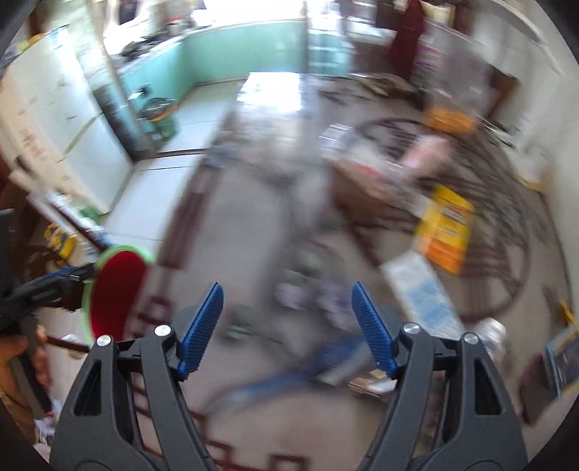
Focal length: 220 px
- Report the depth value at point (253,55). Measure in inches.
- The camera is 76.0in from point (253,55).
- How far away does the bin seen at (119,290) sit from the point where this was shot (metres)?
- 0.407m.
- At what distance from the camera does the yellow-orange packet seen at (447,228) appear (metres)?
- The depth is 0.231m.
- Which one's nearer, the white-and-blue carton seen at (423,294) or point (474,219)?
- It looks like the white-and-blue carton seen at (423,294) is nearer.
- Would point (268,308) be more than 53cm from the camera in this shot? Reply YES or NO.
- NO
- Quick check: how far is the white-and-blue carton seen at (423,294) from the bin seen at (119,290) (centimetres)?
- It's about 59.2cm.
